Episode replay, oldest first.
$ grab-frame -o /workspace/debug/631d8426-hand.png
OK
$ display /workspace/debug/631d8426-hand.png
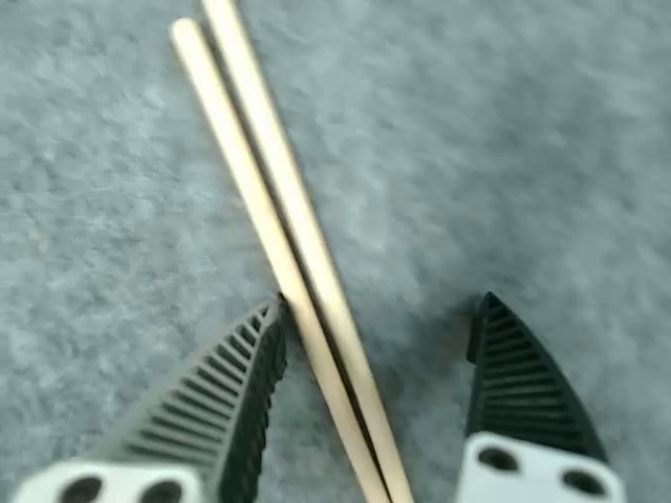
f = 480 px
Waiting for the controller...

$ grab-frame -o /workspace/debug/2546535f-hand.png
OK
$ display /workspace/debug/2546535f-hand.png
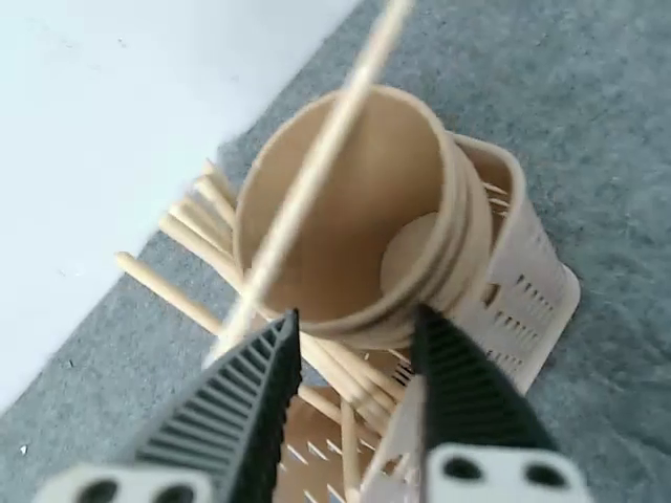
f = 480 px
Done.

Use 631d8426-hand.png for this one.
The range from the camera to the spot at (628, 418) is 4.6 inches.
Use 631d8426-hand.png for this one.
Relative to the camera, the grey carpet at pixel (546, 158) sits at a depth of 4.0 inches.
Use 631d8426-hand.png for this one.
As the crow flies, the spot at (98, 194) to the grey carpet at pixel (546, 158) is 3.8 inches.
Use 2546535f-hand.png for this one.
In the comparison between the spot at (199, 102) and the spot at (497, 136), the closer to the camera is the spot at (497, 136).
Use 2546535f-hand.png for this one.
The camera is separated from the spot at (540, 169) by 11.3 inches.
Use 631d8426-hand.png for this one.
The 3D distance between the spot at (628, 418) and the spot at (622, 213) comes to 2.1 inches.
